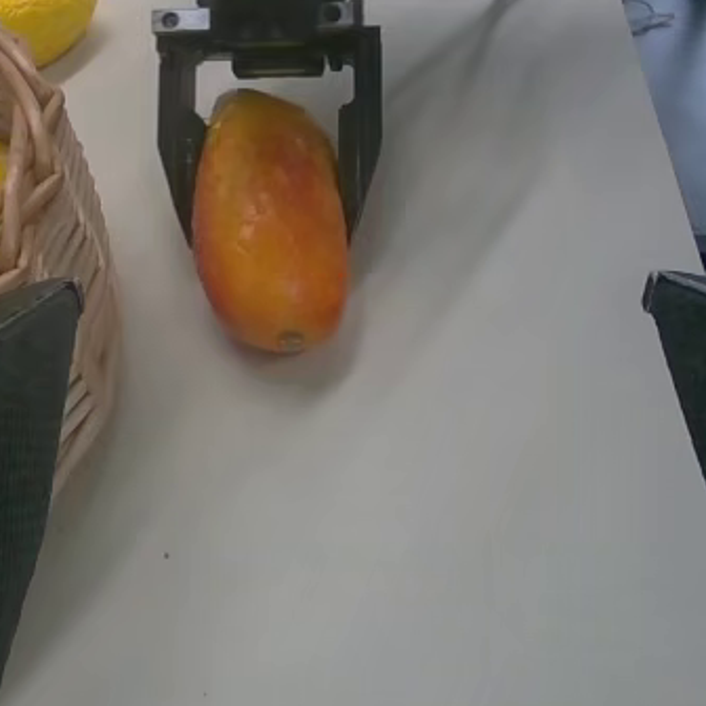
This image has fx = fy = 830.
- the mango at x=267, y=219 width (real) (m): 0.052
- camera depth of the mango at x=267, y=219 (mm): 279
